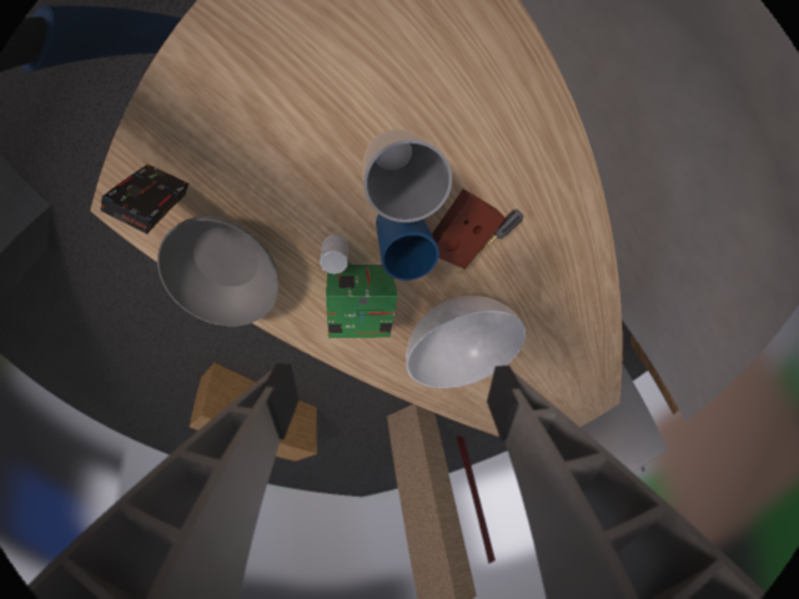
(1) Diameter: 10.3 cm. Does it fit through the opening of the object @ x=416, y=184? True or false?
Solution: False
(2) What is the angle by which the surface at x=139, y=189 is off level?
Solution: 90 deg
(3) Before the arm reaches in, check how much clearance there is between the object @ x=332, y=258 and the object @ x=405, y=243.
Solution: 3.9 cm
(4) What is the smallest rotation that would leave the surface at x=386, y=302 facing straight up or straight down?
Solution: 2 deg
